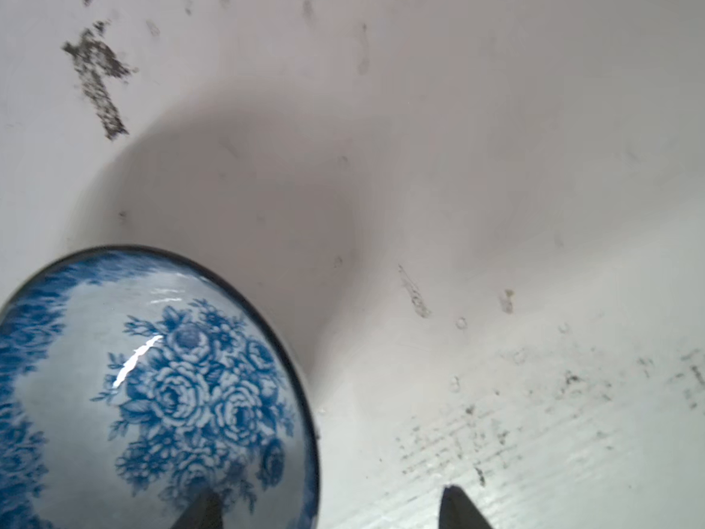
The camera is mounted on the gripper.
Operator: What is the projected distance from the fingertips to the blue-flowered bowl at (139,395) along the approach direction (m)? Digits only.
Robot: 0.063
Operator: What left-right shift would put the TCP in line with the blue-flowered bowl (m)? Digits only. Use signs: + is left.
Robot: 0.075
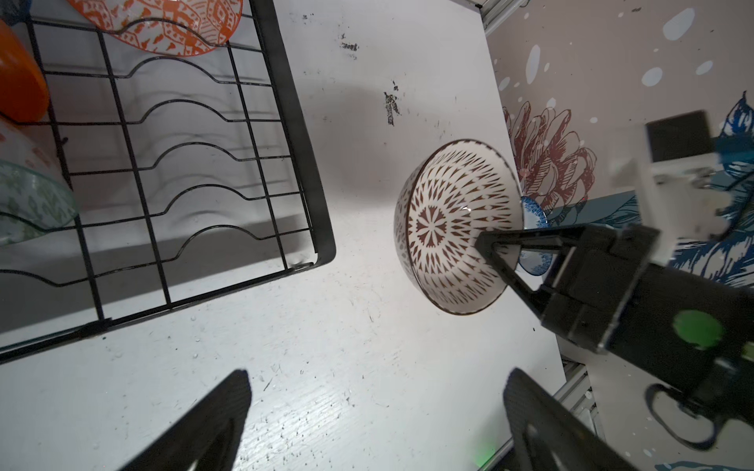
Operator: What is the projected distance from the fingertips to the orange-patterned bowl at (213,17) along the approach direction (m)? Digits only.
Robot: 0.239
Operator: What left-right shift would put the TCP in line with the orange-patterned bowl at (213,17) (m)? Digits only. Positive means left.
Robot: 0.145
